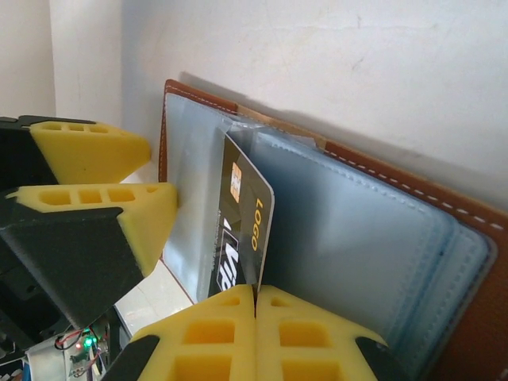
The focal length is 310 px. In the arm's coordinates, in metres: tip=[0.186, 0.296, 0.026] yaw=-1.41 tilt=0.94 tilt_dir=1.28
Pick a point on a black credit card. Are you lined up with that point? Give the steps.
Black credit card: pixel (242, 226)
Where the gripper would land if lowered vertically: (284, 292)
Offset right in the image ≈ -0.010 m
Offset up in the image ≈ 0.021 m
Image right, in the arm's axes = (cos(yaw), sin(yaw)) = (cos(-1.41), sin(-1.41)) = (0.160, -0.987)
Image up, in the arm's axes = (-sin(yaw), cos(yaw)) = (0.987, 0.160)
Move = offset right × image right + offset up × image up = -0.010 × (0.160, -0.987) + 0.021 × (0.987, 0.160) = (0.019, 0.013) m
Goal = tip + move = (0.186, 0.296) + (0.019, 0.013) = (0.205, 0.309) m
Distance to move = √(0.019² + 0.013²) = 0.023 m
Lined up (within 0.02 m)? 0.023 ≥ 0.02, so no
